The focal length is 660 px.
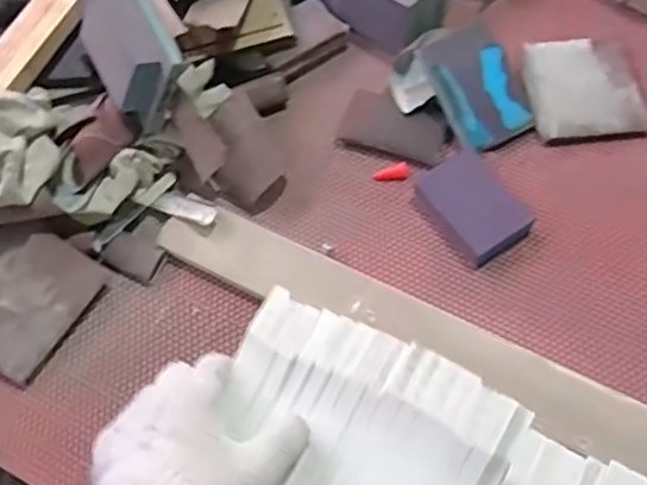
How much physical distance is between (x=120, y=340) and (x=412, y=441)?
0.32 metres

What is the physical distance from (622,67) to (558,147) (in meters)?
0.12

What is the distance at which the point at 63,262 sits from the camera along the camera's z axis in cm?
62.3

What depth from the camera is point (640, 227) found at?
2.026 ft

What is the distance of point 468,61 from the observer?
0.65 m

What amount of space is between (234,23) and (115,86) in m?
0.14

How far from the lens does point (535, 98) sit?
2.228ft

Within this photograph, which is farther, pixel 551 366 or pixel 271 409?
pixel 551 366

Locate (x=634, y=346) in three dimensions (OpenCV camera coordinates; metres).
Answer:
(0.281, 0.094, 0.597)

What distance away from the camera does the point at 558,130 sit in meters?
0.66

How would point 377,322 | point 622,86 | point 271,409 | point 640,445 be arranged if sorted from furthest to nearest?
point 622,86 > point 377,322 > point 640,445 > point 271,409

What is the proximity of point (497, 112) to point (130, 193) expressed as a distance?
1.227 feet

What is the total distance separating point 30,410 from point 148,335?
11.8 centimetres

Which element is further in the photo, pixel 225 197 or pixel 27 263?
pixel 225 197

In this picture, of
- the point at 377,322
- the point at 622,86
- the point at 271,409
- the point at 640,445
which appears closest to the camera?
the point at 271,409

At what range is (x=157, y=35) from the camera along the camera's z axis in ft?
1.93

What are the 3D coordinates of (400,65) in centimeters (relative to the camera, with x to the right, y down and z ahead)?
(8.2, -18.9, 70.7)

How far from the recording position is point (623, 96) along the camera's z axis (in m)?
0.66

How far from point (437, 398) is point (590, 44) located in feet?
1.53

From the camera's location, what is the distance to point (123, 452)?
386mm

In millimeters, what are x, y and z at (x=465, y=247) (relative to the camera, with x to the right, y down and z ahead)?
(130, 5, 605)

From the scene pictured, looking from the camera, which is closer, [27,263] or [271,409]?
[271,409]

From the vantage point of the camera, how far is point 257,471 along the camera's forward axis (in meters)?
0.38
